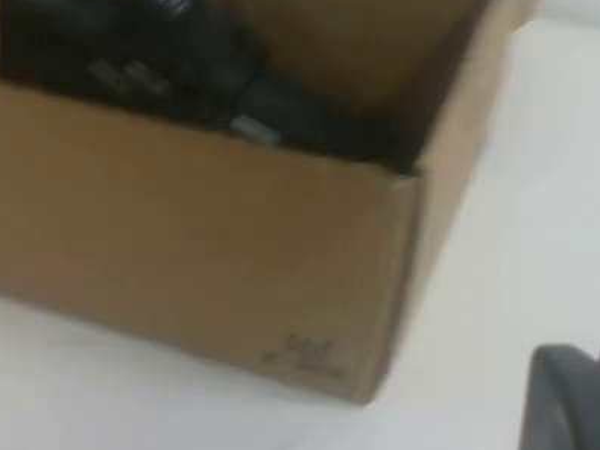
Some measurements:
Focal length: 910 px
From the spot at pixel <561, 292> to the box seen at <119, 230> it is 222 mm.
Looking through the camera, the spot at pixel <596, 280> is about 467 mm away.
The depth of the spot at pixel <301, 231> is 342 mm.
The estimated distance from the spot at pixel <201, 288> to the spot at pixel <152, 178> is 57 mm.
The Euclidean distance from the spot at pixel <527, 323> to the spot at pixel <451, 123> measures 130 mm.
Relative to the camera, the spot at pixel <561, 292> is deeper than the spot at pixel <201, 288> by 78 mm.
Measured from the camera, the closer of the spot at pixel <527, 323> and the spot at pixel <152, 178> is the spot at pixel <152, 178>.
